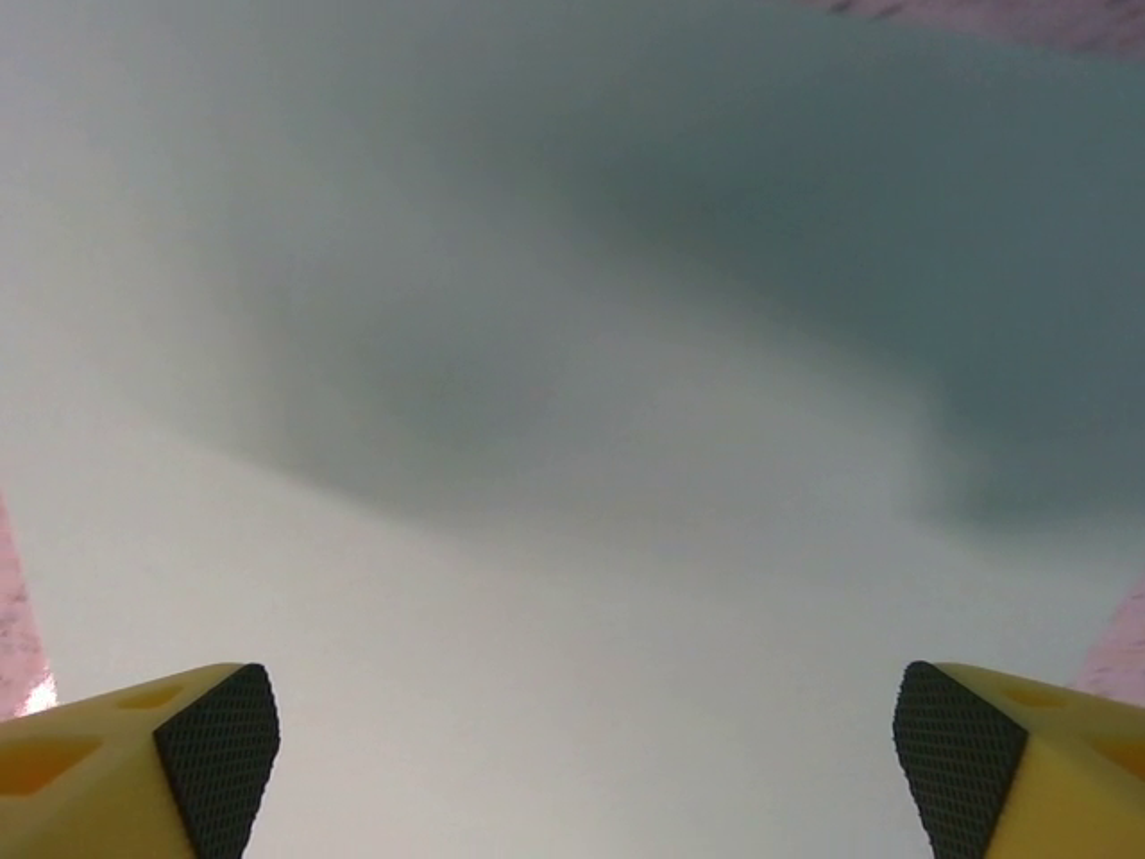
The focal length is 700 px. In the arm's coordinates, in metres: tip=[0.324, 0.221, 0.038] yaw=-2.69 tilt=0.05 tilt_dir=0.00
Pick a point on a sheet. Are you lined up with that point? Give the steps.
Sheet: at (573, 537)
Where the gripper would land: (591, 566)
Gap right in the image ≈ -0.003 m
Gap up in the image ≈ 0.005 m
Image right, in the arm's axes = (cos(yaw), sin(yaw)) = (cos(-2.69), sin(-2.69)) = (-0.900, -0.436)
Image up, in the arm's axes = (-sin(yaw), cos(yaw)) = (0.436, -0.900)
Move = gap right × image right + gap up × image up = -0.003 × (-0.900, -0.436) + 0.005 × (0.436, -0.900) = (0.005, -0.003) m
Goal = tip + move = (0.324, 0.221) + (0.005, -0.003) = (0.329, 0.218) m
Distance to move = √(0.005² + (-0.003)²) = 0.006 m
Lined up (within 0.02 m)? 0.006 < 0.02, so yes
